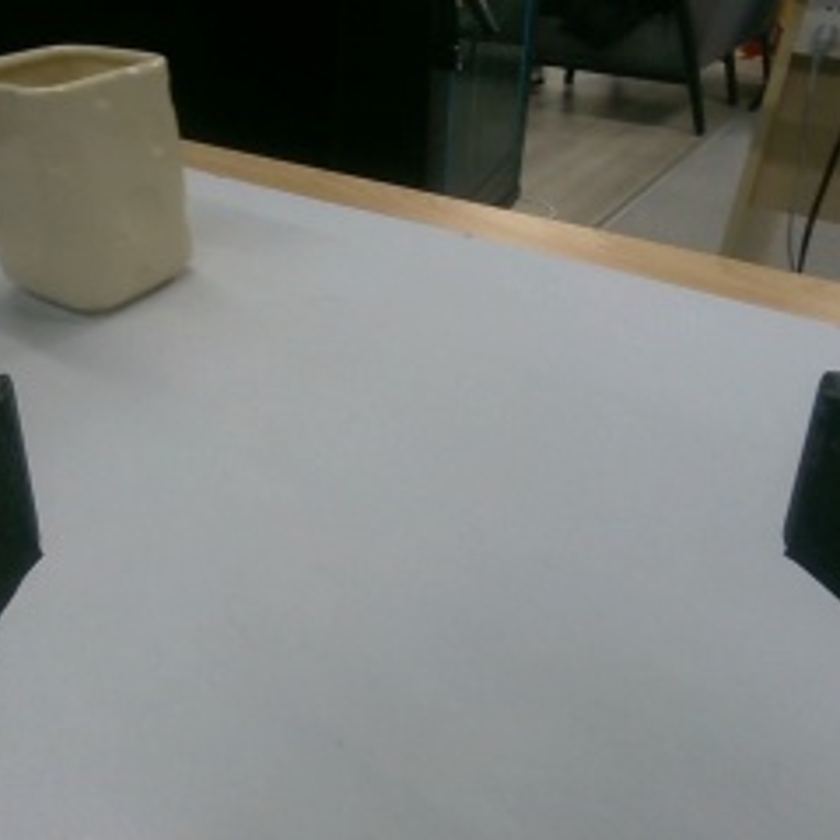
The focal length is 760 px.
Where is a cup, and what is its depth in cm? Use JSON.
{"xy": [61, 110], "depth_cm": 31.7}
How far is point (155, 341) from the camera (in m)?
0.361
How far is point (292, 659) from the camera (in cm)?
21.5
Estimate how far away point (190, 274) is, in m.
0.419
